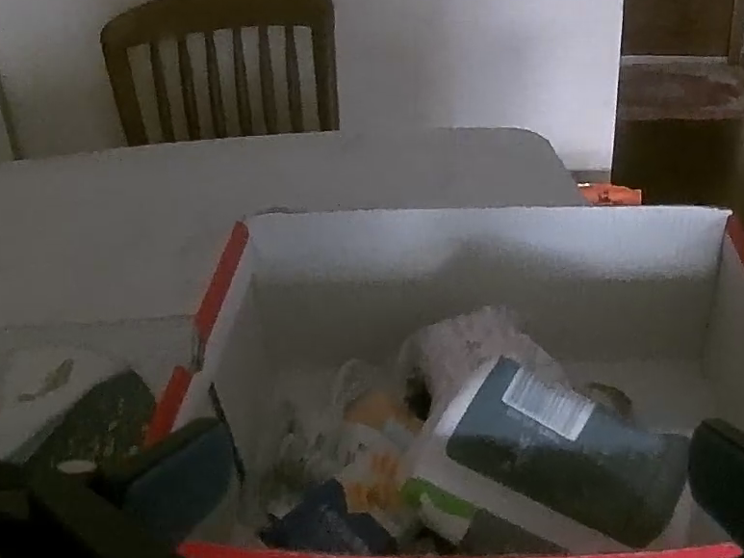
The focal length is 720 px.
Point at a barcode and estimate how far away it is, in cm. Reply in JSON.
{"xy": [561, 411], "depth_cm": 26.8}
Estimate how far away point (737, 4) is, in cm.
294.6
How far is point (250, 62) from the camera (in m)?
1.297
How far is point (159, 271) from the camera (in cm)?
53.7
